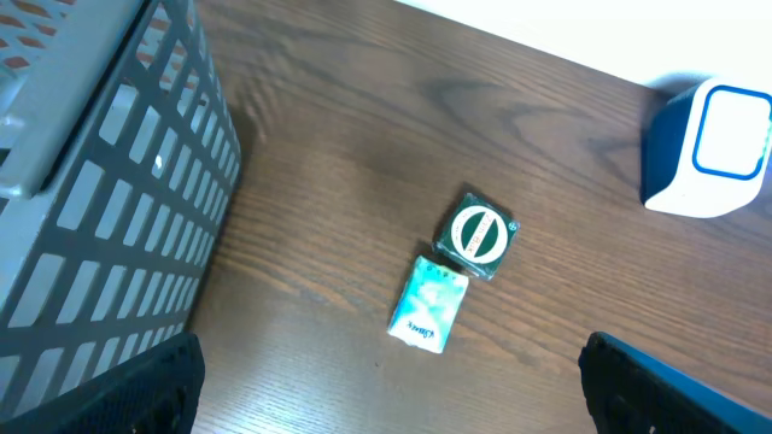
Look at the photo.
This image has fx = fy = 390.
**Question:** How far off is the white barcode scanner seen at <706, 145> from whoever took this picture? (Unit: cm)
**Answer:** 37.1cm.

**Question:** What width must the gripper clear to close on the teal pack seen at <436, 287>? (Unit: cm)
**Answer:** 5.1cm.

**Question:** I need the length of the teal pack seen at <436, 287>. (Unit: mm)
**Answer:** 76mm.

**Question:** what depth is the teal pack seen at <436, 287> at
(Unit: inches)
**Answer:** 14.0in.

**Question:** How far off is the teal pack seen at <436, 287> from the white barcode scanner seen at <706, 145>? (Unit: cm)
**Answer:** 29.4cm.

